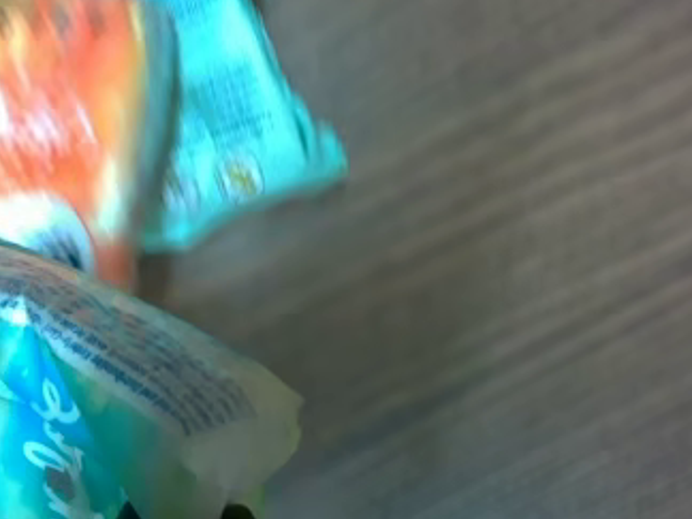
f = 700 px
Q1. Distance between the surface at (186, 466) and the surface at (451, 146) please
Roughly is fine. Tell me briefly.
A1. About 15 cm.

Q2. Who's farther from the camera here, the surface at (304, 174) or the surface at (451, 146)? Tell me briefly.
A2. The surface at (451, 146), by depth.

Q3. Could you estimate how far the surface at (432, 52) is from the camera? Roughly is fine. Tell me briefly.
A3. Estimated at 21 cm.

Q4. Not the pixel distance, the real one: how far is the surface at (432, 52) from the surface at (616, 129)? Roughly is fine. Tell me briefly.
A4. Somewhere around 6 cm.

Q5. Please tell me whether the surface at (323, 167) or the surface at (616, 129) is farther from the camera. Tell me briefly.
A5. The surface at (616, 129), I'd say.

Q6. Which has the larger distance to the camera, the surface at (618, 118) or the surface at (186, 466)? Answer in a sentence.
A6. The surface at (618, 118) sits farther back.

